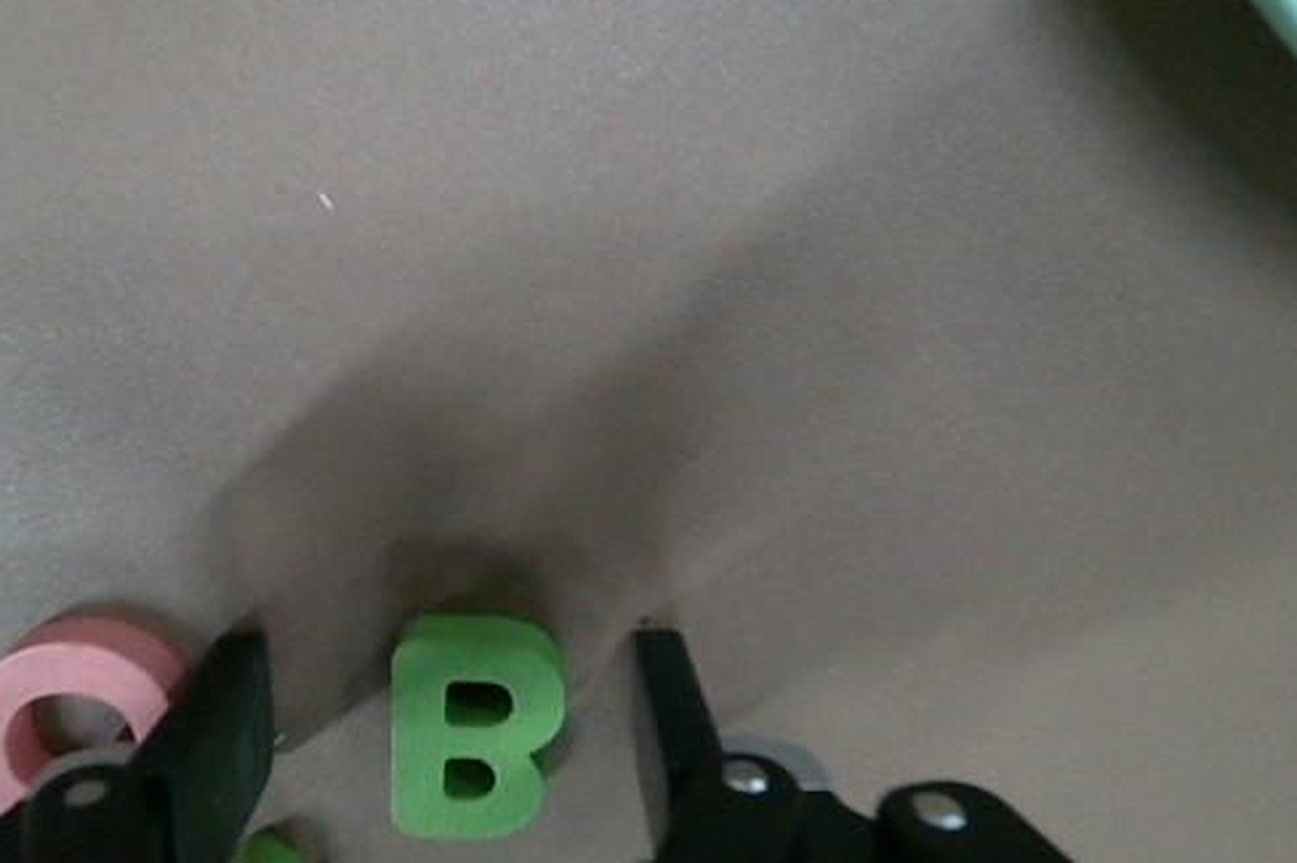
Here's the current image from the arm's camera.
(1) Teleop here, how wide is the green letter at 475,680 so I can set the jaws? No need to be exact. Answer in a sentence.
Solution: It measures about 2 cm.
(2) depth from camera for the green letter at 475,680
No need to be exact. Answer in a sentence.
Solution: I'd say 15 cm.
